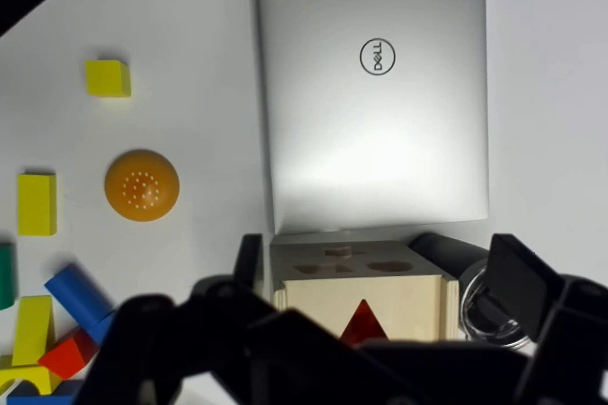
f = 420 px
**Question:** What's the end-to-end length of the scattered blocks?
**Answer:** 0.059 metres

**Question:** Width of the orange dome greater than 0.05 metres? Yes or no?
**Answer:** yes

